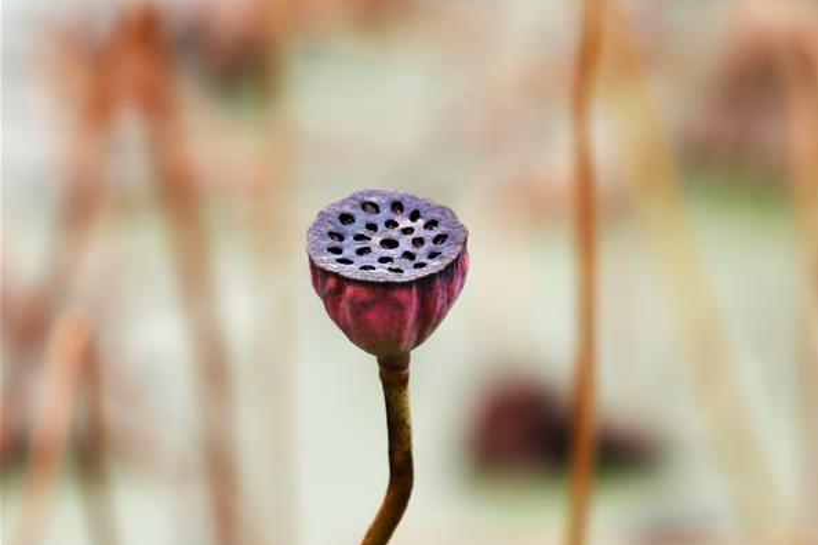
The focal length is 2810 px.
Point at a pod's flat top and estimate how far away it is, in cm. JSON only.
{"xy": [385, 236], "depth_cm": 137.1}
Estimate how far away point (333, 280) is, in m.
1.337
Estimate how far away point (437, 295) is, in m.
1.341
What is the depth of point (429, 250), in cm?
135.6
